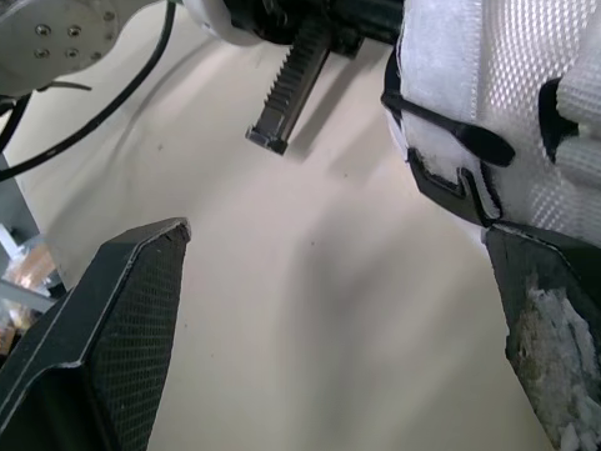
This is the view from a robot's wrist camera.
In this image, is the surface at [579, 70] over 0.2 meters away from the camera?
=> No.
0.04 meters: is the strap seen at [439, 21] farther than that from the camera?
=> Yes.
Guess how far the surface at [134, 214] is from the lens. A rough figure will do. Tell me briefly.
=> Close to 0.23 meters.
0.26 meters — is the surface at [444, 357] closer than that to the camera?
=> Yes.
Need to know if the surface at [569, 44] is further from the camera than the surface at [176, 231].
=> No.
Estimate how far the surface at [475, 69] lies from the strap seen at [439, 21] in the physical scene. A rough figure will do. Tell me briefly.
=> Looks like 0.01 meters.
What's the range from the camera to the surface at [520, 355]? A rough figure will do. Tell me briefly.
=> The surface at [520, 355] sits about 0.08 meters away.
